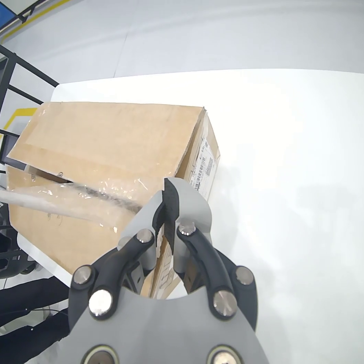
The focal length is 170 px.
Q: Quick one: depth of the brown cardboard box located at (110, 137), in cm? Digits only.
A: 20.1
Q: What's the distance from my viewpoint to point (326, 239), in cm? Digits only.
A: 25.5
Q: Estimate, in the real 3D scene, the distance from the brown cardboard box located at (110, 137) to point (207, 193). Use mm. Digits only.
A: 170
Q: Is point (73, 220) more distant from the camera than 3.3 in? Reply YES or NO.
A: YES.
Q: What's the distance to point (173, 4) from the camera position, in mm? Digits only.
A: 1215
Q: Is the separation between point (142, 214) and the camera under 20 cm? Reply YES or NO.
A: YES.
